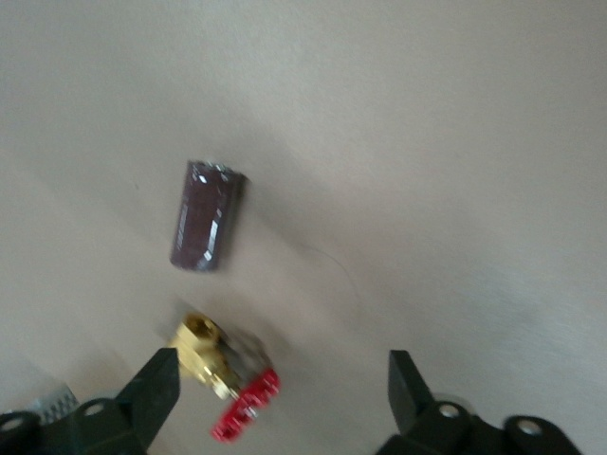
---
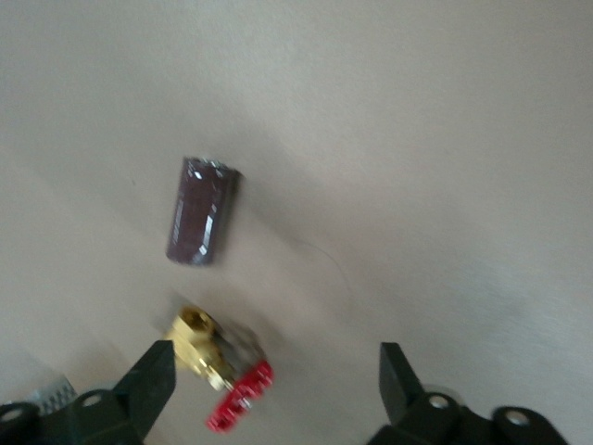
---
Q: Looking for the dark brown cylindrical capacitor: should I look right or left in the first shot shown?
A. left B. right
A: A
